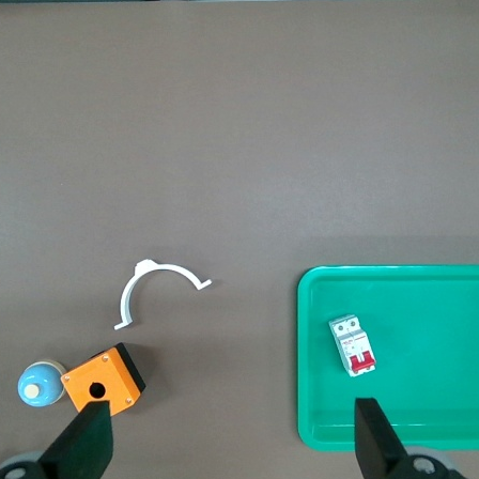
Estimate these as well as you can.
- How big is the breaker along its longest side? (Unit: centimetres) Reply in plain English.
- The true length of the breaker, not its pixel size, is 7.9 centimeters.
- Set the gripper width for the breaker: how wide is it? (Unit: centimetres) Reply in plain English.
- Edge to edge, the breaker spans 4.1 centimeters.
- What's the depth to the breaker? (Unit: centimetres) Reply in plain English.
- Judging by eye, the breaker is 54.0 centimeters from the camera.
- please estimate depth for the tray
(Unit: centimetres) Reply in plain English.
- The distance from the camera to the tray is 60.5 centimeters.
